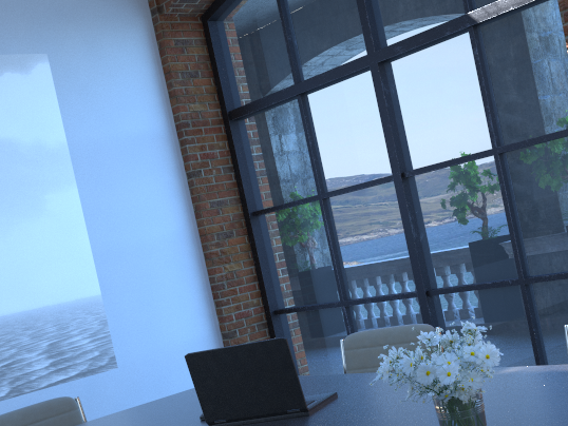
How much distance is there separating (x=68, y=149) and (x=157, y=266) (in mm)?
1099

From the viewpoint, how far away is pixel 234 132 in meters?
7.81

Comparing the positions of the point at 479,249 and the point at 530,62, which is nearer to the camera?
the point at 530,62

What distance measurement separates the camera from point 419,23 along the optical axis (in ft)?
20.2

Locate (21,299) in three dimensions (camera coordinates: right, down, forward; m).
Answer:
(-1.81, 0.61, 6.69)

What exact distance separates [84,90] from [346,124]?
2.00 metres

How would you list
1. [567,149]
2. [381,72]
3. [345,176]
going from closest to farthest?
[567,149], [381,72], [345,176]

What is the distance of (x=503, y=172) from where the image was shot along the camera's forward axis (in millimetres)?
5757

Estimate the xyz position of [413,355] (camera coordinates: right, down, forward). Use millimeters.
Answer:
(307, 340, 2195)

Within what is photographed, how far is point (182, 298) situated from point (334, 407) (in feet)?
14.5

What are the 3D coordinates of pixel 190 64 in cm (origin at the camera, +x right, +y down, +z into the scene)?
(-74, -119, 775)

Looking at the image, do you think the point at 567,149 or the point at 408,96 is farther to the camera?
the point at 408,96

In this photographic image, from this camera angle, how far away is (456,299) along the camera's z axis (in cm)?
624

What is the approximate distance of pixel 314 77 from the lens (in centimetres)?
695

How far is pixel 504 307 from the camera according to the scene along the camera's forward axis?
233 inches

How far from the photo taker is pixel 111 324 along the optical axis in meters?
7.07

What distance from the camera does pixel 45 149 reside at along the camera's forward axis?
6.99 meters

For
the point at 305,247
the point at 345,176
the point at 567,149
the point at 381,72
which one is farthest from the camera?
the point at 305,247

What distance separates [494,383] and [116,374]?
15.0 ft

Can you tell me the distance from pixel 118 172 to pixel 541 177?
130 inches

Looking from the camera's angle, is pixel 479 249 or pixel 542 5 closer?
pixel 542 5

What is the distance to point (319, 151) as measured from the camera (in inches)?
280

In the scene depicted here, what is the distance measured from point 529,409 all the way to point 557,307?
10.8 feet
